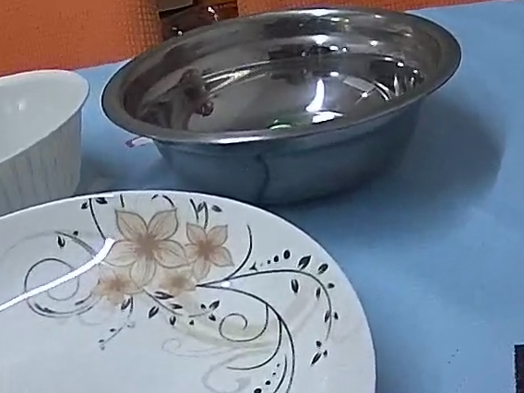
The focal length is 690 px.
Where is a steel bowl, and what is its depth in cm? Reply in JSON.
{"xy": [279, 105], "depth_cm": 30.6}
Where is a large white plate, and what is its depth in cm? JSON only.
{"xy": [186, 351], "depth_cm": 20.2}
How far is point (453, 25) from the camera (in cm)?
39.5
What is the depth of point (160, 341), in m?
0.208
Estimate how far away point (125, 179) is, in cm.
30.7
